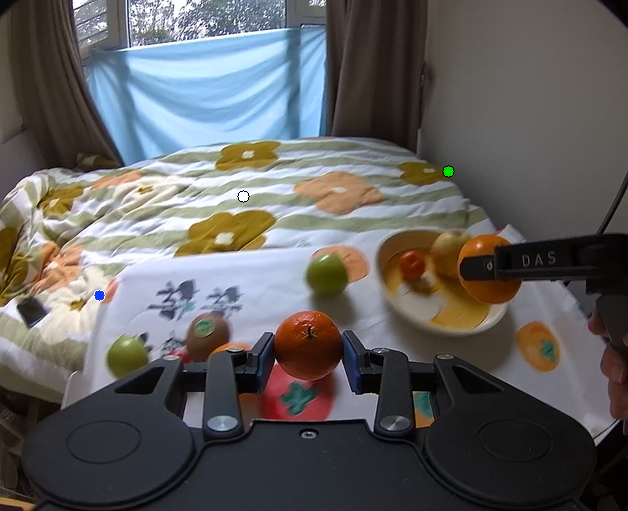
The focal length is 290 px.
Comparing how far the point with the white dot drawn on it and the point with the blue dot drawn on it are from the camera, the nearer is the point with the blue dot drawn on it.
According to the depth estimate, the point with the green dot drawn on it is 1.249 m from the camera.
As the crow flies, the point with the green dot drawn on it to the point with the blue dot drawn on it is 1.481 m.
